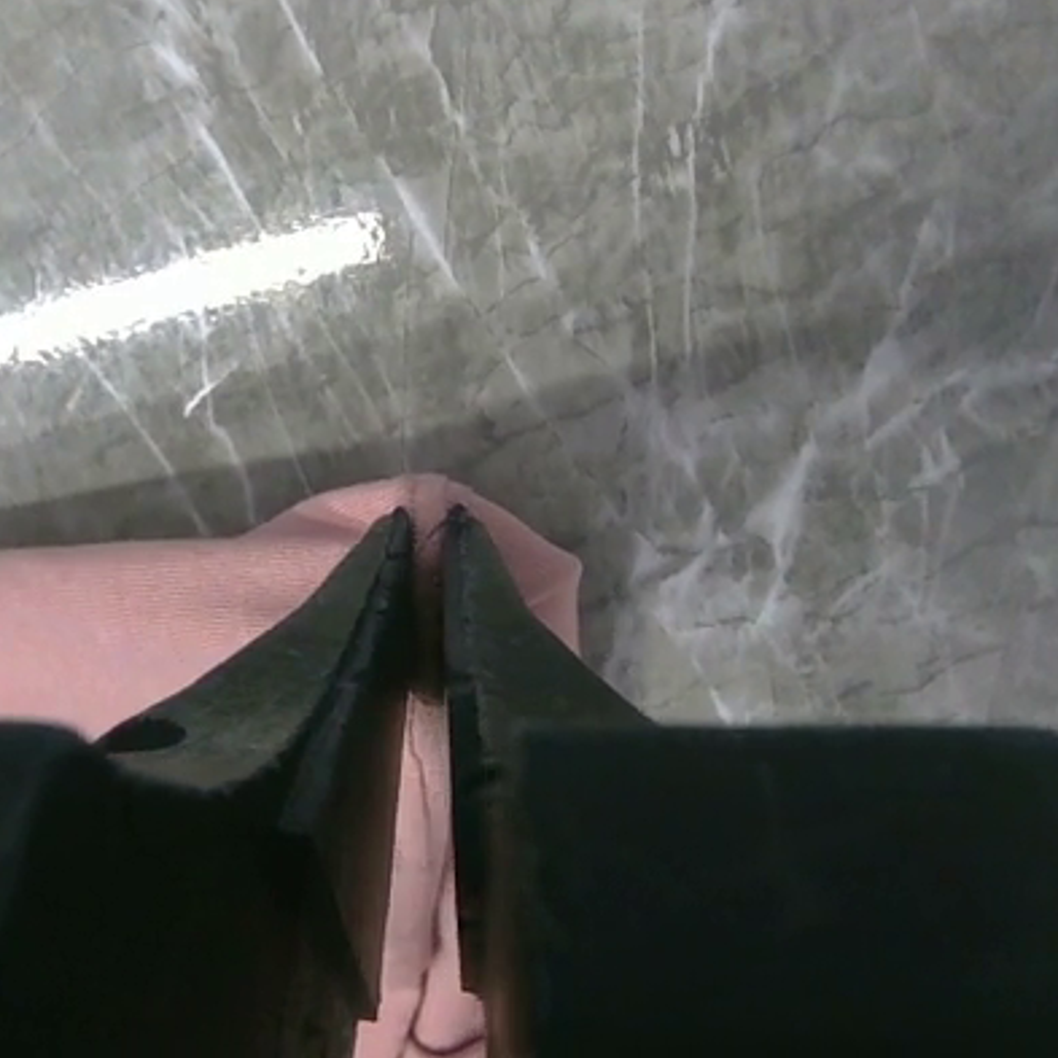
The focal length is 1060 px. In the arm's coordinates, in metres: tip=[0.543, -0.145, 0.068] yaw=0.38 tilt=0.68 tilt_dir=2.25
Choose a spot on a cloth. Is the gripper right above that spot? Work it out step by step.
Cloth: at (82, 636)
Going straight down, the gripper lands at: (502, 448)
Error right in the image ≈ -0.094 m
Error up in the image ≈ -0.049 m
Image right, in the arm's axes = (cos(yaw), sin(yaw)) = (cos(0.38), sin(0.38)) = (0.929, 0.371)
Image up, in the arm's axes = (-sin(yaw), cos(yaw)) = (-0.371, 0.929)
Move = error right × image right + error up × image up = -0.094 × (0.929, 0.371) + (-0.049) × (-0.371, 0.929) = (-0.069, -0.080) m
Goal = tip + move = (0.543, -0.145) + (-0.069, -0.080) = (0.474, -0.225) m
Length of the move = √((-0.069)² + (-0.080)²) = 0.106 m
Lined up (within 0.02 m)? 0.106 ≥ 0.02, so no
